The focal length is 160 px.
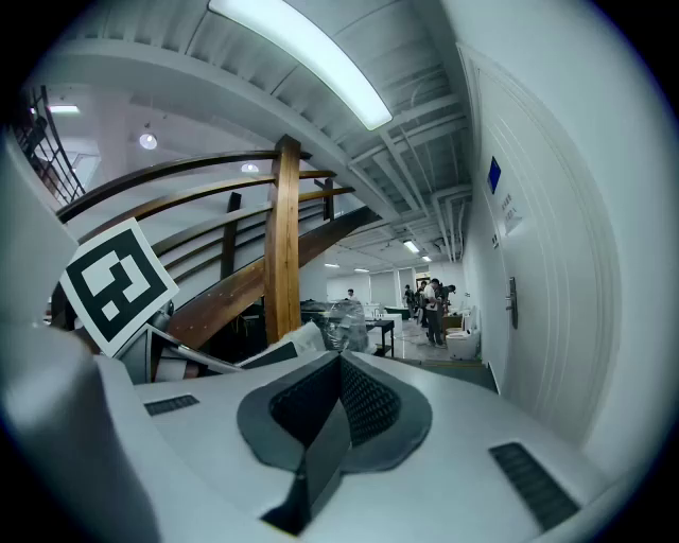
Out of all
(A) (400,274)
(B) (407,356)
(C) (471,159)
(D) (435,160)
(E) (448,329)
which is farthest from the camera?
(A) (400,274)

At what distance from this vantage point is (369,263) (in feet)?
16.070

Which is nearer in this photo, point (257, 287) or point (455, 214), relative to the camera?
point (257, 287)

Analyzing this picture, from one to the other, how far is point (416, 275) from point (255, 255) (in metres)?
4.509

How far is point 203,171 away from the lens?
157.0cm

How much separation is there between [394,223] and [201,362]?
2944 millimetres

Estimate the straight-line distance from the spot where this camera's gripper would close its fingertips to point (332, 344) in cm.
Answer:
128.2

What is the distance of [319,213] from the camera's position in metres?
3.346

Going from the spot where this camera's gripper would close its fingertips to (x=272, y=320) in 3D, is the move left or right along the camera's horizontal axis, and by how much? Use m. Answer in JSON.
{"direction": "left", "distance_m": 0.354}

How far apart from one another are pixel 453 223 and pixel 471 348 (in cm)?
230.1

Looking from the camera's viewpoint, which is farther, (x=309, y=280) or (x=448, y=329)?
(x=448, y=329)

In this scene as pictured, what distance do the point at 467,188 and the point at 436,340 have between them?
3385mm

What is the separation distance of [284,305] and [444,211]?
2.527 m

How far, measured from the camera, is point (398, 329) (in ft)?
15.232

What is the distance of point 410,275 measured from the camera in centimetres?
483.1

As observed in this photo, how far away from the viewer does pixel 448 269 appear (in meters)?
4.450

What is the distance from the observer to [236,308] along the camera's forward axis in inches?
29.24

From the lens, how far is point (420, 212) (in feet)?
7.528

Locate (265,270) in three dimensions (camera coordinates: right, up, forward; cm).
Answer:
(-42.4, 1.5, 86.9)

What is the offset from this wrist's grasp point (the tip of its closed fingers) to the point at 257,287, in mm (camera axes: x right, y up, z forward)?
(-459, -28, 739)

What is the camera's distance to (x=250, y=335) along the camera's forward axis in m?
1.130

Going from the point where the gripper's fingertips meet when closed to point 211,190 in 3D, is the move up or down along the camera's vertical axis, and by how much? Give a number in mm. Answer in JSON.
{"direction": "up", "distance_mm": 470}

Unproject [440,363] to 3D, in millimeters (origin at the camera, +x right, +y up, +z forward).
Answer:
(1658, -1478, 2191)

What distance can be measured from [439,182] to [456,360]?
3.030 metres

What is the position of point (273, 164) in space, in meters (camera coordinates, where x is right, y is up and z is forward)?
(-0.475, 0.774, 0.968)

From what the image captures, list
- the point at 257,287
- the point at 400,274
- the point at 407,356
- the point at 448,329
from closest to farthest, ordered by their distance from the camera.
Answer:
the point at 257,287
the point at 407,356
the point at 448,329
the point at 400,274

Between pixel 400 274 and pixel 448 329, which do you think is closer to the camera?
pixel 448 329
